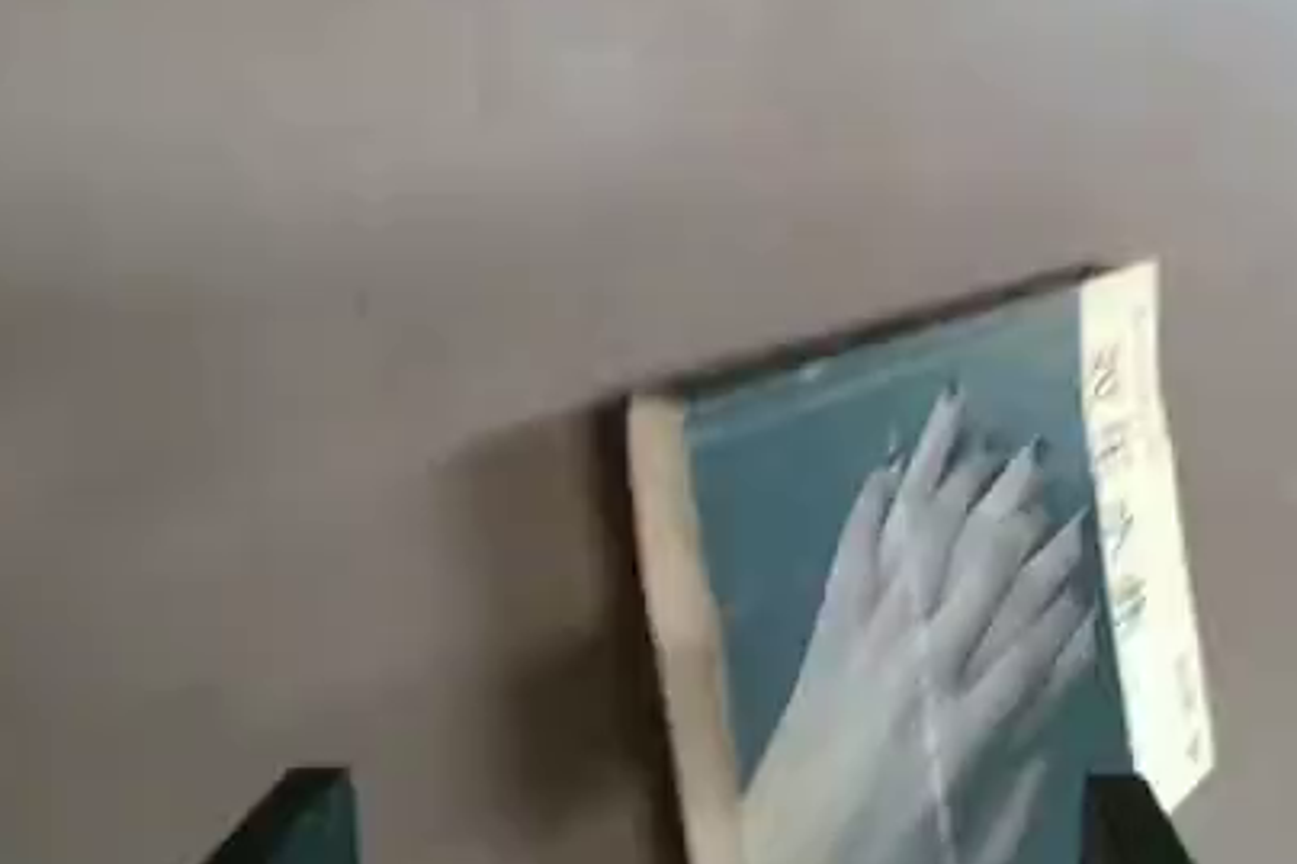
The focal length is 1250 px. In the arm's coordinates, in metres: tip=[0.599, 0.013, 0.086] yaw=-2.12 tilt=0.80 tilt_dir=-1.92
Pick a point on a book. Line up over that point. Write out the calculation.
Book: pixel (910, 544)
Spot straight below the gripper: (398, 682)
Error right in the image ~ 0.108 m
Error up in the image ~ 0.017 m
Image right, in the arm's axes = (cos(yaw), sin(yaw)) = (cos(-2.12), sin(-2.12)) = (-0.522, -0.853)
Image up, in the arm's axes = (-sin(yaw), cos(yaw)) = (0.853, -0.522)
Move = error right * image right + error up * image up = 0.108 * (-0.522, -0.853) + 0.017 * (0.853, -0.522) = (-0.042, -0.101) m
Target = tip + move = (0.599, 0.013) + (-0.042, -0.101) = (0.557, -0.088) m
Length of the move = sqrt((-0.042)**2 + (-0.101)**2) = 0.109 m
Lined up to begin with (within 0.02 m)? 0.109 >= 0.02, so no
